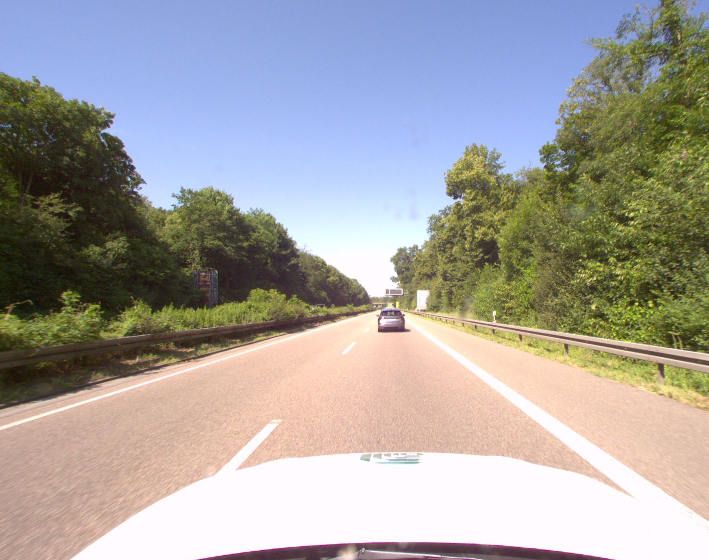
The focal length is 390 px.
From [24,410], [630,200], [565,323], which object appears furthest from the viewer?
[565,323]

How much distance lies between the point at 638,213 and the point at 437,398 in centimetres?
930

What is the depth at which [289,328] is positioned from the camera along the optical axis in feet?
90.2

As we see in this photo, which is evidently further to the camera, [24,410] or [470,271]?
[470,271]

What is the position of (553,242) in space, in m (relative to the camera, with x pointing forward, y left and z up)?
(16.78, -8.91, 1.62)

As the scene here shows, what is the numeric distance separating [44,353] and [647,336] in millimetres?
14445

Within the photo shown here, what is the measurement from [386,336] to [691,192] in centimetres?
1423

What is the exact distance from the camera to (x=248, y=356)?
1299 cm

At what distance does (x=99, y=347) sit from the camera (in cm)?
961

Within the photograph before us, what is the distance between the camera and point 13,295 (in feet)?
87.6

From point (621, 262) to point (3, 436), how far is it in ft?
52.3

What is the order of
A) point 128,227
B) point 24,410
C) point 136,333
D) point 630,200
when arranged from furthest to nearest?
1. point 128,227
2. point 630,200
3. point 136,333
4. point 24,410

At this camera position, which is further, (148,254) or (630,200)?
(148,254)

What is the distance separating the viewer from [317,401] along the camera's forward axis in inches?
254

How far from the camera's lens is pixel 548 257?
56.3 feet

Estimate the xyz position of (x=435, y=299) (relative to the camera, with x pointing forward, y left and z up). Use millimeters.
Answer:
(60555, -12993, -3204)

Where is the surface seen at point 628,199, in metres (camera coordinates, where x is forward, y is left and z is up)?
(12.72, -9.35, 2.70)

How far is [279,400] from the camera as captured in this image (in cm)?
658

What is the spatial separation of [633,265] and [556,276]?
334 centimetres

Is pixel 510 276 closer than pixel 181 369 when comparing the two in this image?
No

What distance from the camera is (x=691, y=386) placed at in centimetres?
708

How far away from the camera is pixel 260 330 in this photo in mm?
21904

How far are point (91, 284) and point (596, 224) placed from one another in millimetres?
35292
